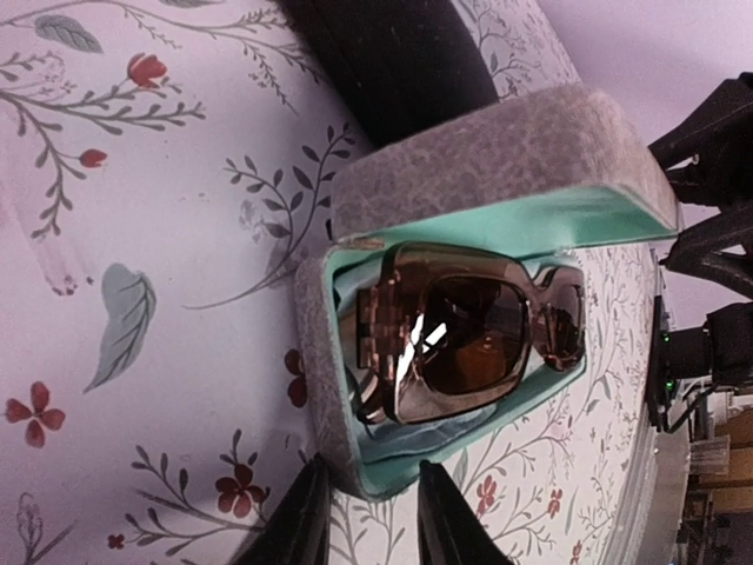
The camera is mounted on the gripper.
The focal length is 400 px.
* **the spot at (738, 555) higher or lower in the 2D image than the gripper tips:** lower
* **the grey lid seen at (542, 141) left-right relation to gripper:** right
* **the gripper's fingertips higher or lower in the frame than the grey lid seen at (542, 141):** lower
